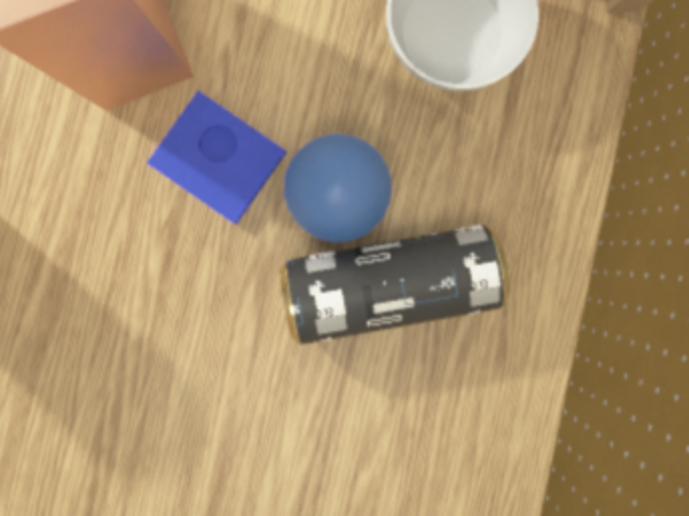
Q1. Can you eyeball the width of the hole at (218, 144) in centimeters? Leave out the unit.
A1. 2.5

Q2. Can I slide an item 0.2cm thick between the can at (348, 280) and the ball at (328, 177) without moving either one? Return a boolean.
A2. true

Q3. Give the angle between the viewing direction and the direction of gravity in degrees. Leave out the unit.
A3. 2

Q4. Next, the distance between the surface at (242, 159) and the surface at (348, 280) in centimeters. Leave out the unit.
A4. 11.0

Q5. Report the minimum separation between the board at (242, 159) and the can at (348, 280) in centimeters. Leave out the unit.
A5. 4.2

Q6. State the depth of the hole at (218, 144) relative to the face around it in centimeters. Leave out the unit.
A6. 0.7

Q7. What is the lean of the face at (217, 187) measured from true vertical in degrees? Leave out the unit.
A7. 90

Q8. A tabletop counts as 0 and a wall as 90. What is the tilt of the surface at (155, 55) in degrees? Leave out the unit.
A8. 90

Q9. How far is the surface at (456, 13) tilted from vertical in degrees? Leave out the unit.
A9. 90

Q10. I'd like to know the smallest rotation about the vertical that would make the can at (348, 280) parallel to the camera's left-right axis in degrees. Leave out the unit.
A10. 10

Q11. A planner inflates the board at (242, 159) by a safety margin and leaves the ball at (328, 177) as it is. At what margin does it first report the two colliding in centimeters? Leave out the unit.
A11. 1.5

